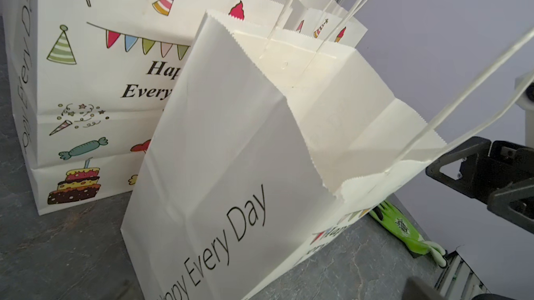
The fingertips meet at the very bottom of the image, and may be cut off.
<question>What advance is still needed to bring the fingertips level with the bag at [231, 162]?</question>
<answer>Roughly 81 mm ahead of the tips.</answer>
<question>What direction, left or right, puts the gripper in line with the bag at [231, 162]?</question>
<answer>I'm going with left.</answer>
